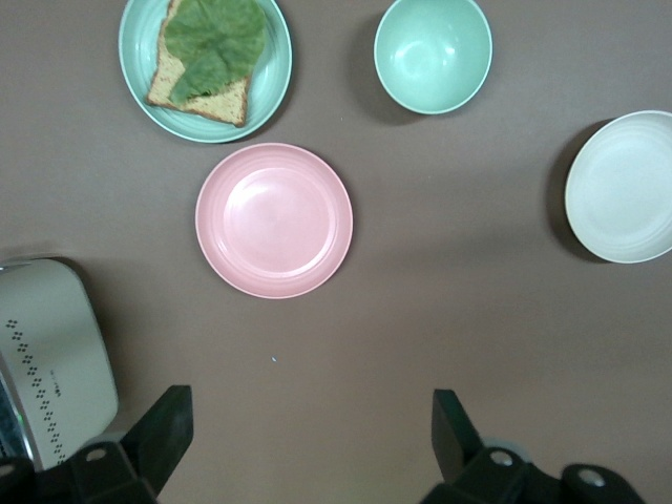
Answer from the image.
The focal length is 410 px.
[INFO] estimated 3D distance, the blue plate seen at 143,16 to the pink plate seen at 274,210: 27.1 cm.
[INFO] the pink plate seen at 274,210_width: 20.0 cm.
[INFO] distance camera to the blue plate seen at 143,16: 47.1 cm.
